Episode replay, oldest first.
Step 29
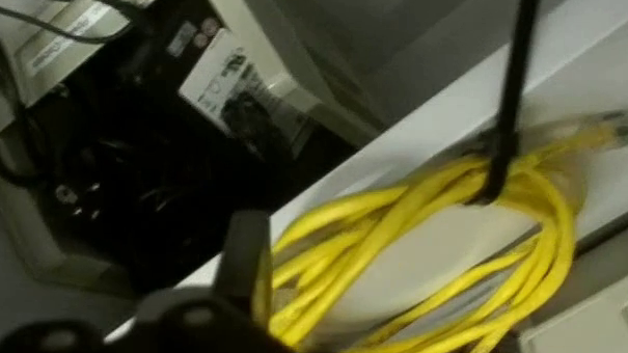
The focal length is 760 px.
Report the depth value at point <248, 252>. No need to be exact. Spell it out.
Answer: Five inches
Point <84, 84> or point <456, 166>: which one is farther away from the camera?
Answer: Point <84, 84>
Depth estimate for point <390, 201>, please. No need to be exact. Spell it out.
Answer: Nine inches
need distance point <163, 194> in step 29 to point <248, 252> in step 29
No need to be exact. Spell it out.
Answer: Fourteen inches
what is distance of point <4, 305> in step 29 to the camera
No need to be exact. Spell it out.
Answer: Eighteen inches
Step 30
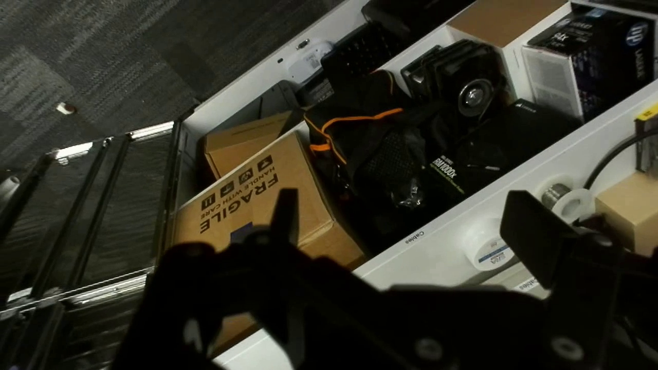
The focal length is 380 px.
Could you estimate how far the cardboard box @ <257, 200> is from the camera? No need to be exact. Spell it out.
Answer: Twenty-eight inches
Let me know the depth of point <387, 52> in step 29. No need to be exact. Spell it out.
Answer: Twenty-eight inches
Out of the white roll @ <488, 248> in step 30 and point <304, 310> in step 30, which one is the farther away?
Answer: The white roll @ <488, 248> in step 30
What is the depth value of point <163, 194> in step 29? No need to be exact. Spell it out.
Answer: Twenty inches
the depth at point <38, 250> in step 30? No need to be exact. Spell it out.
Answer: Thirty inches
